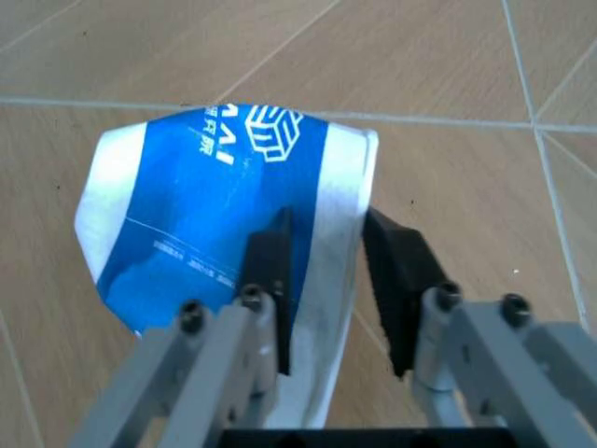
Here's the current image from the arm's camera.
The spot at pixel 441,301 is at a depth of 3 in.
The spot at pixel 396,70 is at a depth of 8 in.
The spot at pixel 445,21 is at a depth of 8 in.
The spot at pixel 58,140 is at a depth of 7 in.
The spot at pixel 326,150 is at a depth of 5 in.
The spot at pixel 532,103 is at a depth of 7 in.
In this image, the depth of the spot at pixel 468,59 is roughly 8 in.
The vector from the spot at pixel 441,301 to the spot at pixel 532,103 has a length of 6 in.
